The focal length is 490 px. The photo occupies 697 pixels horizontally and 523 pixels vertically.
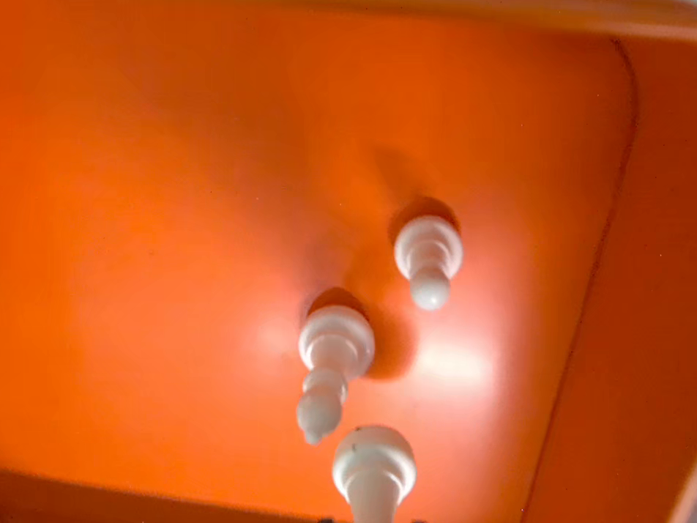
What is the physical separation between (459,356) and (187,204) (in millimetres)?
77

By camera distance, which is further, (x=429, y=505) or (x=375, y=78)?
(x=429, y=505)

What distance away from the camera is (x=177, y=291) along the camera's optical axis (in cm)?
13.3

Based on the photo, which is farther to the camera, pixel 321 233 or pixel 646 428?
pixel 321 233

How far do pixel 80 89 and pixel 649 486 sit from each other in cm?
13.5

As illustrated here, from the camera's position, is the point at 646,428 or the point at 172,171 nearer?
the point at 646,428

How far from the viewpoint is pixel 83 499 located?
17.3 cm

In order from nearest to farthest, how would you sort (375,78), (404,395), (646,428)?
(646,428), (375,78), (404,395)

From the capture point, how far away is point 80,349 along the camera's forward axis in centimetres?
14.6

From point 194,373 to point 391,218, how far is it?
0.072 meters

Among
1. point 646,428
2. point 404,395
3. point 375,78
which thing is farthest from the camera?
point 404,395

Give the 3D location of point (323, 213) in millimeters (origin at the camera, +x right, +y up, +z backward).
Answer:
(-6, 10, -118)

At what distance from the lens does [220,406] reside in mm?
147

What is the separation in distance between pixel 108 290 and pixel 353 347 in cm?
6.9

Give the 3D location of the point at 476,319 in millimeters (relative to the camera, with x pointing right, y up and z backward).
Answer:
(32, -14, -123)

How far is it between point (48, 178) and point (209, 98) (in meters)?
0.048

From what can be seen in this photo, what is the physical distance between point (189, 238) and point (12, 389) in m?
0.082

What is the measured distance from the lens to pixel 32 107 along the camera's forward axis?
0.387 feet

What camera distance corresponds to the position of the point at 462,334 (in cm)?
12.6

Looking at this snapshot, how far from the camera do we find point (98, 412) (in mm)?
155

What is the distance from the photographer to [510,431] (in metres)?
0.136

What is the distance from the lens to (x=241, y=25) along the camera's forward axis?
0.341 feet

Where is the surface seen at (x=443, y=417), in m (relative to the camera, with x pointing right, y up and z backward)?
(0.027, -0.041, -0.137)
